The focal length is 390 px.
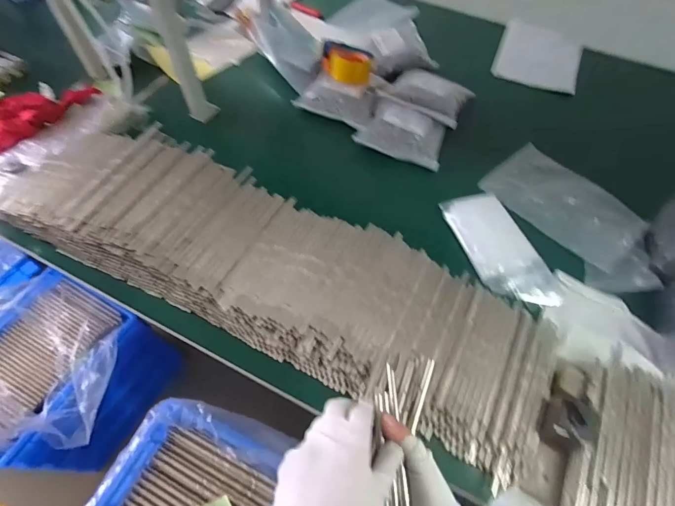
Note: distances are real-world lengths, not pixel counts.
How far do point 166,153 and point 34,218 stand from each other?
23.7 cm

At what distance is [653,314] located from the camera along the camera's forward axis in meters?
0.682

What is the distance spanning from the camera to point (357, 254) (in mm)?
639

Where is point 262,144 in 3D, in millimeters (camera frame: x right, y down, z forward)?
(-170, -244, 869)

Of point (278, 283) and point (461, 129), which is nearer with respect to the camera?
point (278, 283)

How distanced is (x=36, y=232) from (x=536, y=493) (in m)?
0.879

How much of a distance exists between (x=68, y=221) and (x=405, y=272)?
53.6 centimetres

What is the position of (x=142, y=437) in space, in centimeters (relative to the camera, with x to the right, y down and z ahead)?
(-29.0, 27.5, 57.5)

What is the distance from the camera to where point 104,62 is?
869 mm

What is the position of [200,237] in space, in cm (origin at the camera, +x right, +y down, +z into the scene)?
(-22.4, -2.4, 62.7)

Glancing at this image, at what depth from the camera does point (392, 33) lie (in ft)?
3.150

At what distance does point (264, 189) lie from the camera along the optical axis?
0.694m

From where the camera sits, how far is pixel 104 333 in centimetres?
96.5

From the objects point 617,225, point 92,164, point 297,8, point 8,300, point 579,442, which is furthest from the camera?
point 297,8

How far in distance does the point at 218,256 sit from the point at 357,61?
1.912 feet

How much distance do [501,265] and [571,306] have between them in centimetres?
13.2

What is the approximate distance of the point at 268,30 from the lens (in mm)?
948

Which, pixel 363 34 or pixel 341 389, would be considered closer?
pixel 341 389

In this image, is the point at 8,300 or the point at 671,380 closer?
the point at 671,380

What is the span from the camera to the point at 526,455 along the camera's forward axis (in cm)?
52.8

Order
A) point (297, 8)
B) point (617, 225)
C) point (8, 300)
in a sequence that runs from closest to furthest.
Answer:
point (617, 225), point (8, 300), point (297, 8)

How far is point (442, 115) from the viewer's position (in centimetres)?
85.7

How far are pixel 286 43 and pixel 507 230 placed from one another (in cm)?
69.1
